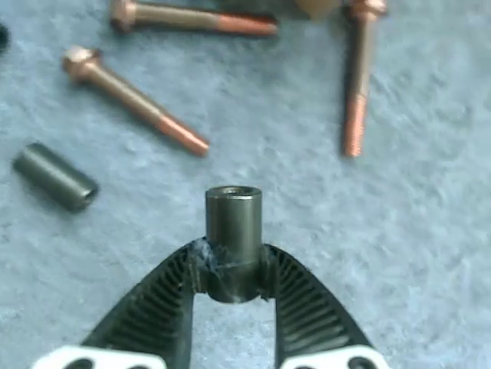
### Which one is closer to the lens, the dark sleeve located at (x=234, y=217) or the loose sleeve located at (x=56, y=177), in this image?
dark sleeve

